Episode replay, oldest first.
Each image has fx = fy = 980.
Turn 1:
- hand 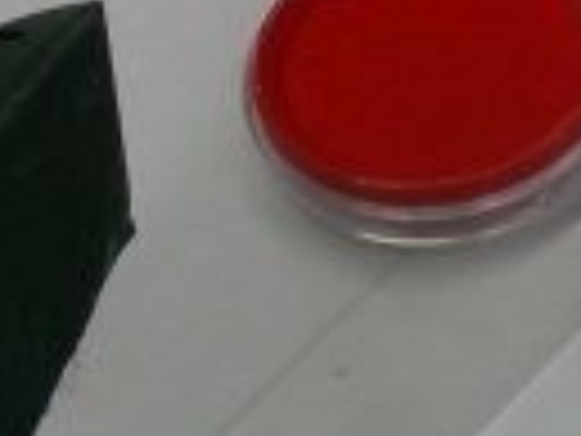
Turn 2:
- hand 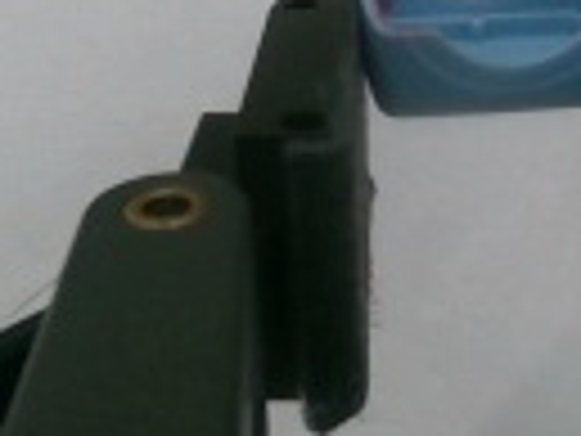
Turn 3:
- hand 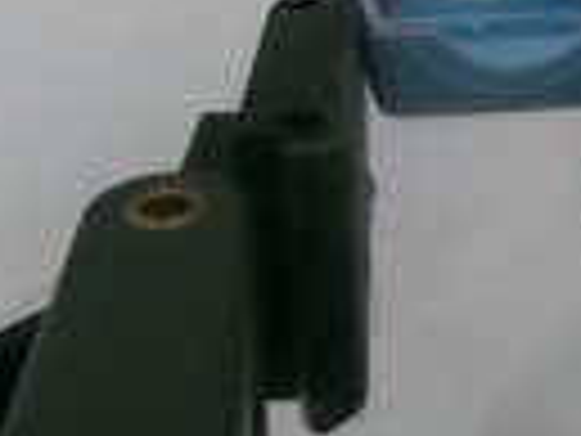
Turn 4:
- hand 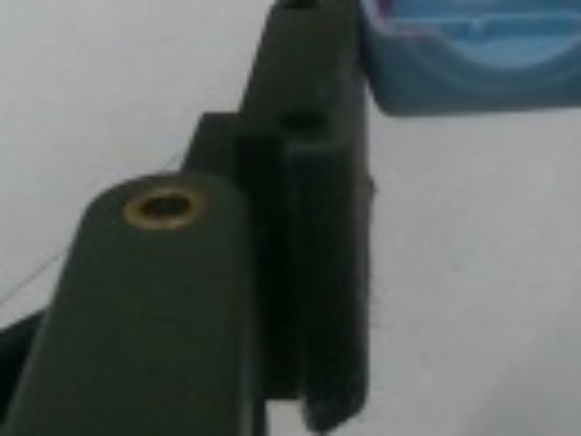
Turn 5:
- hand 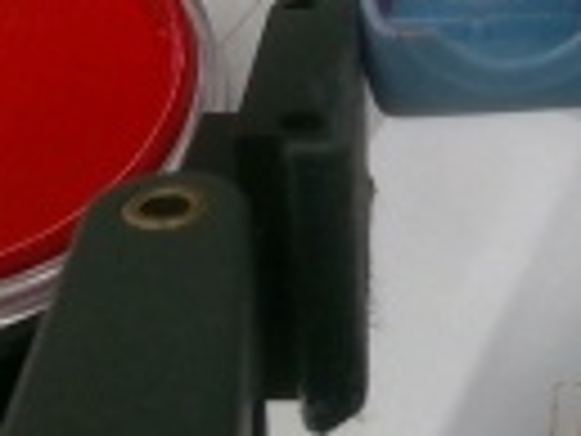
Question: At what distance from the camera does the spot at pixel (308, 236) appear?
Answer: 80 millimetres

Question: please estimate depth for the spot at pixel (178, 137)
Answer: 165 millimetres

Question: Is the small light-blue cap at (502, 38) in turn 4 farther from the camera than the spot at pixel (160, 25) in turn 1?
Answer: No

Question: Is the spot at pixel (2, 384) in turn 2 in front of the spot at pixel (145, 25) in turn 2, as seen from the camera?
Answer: Yes

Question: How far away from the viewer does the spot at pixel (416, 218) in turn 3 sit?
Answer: 179 millimetres

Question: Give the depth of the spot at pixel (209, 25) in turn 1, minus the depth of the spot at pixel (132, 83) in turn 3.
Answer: 34 millimetres

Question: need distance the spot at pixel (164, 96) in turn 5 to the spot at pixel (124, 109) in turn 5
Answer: 7 millimetres

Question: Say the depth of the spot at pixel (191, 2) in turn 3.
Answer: 214 millimetres

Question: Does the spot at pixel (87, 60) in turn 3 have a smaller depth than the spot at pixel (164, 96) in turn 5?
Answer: No

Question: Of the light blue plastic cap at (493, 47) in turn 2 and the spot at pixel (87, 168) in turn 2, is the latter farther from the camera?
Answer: Yes

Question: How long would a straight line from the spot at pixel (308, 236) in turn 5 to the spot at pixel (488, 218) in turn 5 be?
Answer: 87 millimetres

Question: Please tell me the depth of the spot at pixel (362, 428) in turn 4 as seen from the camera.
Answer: 157 millimetres

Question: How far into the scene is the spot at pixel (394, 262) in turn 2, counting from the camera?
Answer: 177 millimetres

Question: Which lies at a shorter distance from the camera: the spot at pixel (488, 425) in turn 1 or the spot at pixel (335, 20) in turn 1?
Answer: The spot at pixel (488, 425) in turn 1

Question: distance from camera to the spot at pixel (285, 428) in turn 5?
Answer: 150 millimetres

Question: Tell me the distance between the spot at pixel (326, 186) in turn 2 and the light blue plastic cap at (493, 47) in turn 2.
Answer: 19 millimetres

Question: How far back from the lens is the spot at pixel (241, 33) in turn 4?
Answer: 202 millimetres

